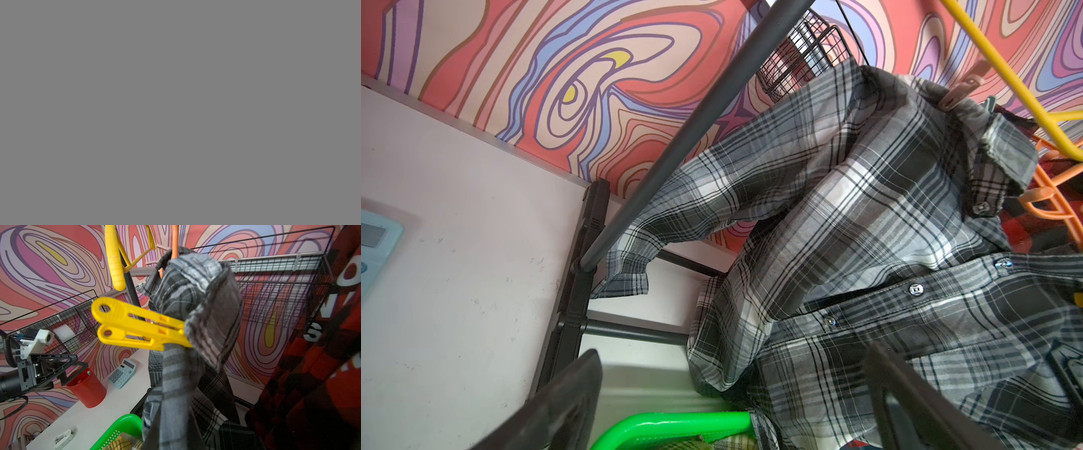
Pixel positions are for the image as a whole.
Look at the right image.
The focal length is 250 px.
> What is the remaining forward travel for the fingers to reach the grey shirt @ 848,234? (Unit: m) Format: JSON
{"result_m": 0.176}
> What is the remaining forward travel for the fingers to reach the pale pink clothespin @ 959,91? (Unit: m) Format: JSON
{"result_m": 0.224}
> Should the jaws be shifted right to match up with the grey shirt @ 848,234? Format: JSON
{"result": true}
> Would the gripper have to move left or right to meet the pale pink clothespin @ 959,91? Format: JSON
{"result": "right"}
